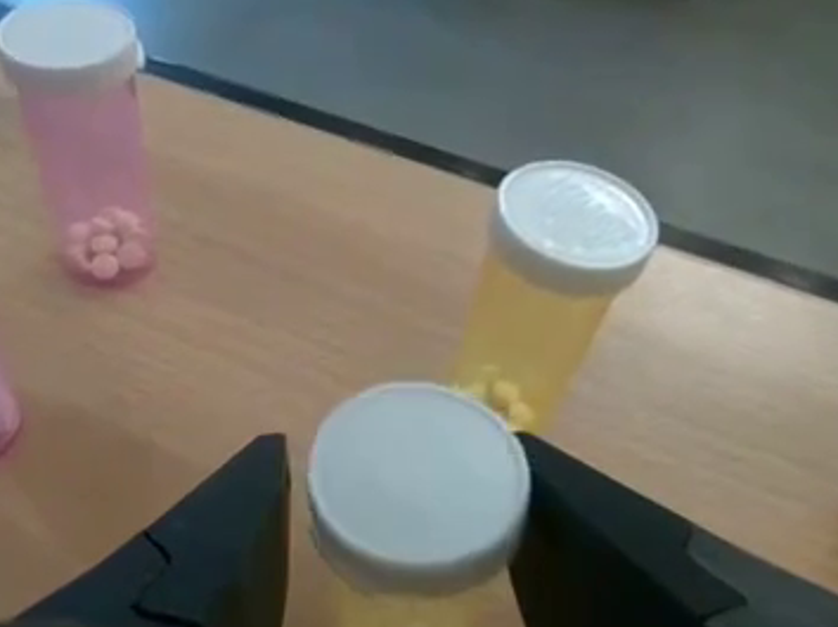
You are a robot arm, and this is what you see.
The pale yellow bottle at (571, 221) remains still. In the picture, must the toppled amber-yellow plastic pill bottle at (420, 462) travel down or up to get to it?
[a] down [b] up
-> [b] up
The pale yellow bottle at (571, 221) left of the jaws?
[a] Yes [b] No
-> [b] No
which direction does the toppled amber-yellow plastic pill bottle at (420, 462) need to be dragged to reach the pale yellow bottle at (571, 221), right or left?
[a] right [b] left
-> [a] right
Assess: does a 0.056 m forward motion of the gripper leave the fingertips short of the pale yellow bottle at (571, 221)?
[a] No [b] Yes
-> [a] No
